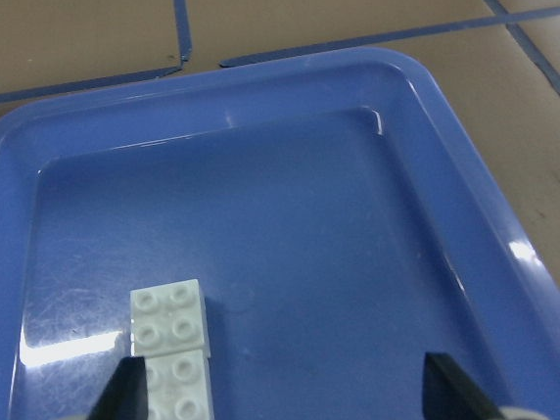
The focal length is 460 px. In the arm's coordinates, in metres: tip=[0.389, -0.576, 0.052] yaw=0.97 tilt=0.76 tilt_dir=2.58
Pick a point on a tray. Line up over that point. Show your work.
Tray: pixel (317, 186)
Where the gripper would land: (281, 401)
Gap right in the image ≈ 0.028 m
Gap up in the image ≈ 0.115 m
Image right, in the arm's axes = (cos(yaw), sin(yaw)) = (cos(0.97), sin(0.97)) = (0.565, 0.825)
Image up, in the arm's axes = (-sin(yaw), cos(yaw)) = (-0.825, 0.565)
Move = gap right × image right + gap up × image up = 0.028 × (0.565, 0.825) + 0.115 × (-0.825, 0.565) = (-0.079, 0.088) m
New position = tip + move = (0.389, -0.576) + (-0.079, 0.088) = (0.310, -0.488) m
Length of the move = √((-0.079)² + 0.088²) = 0.118 m
Lined up before the move (within 0.02 m)? 0.118 ≥ 0.02, so no
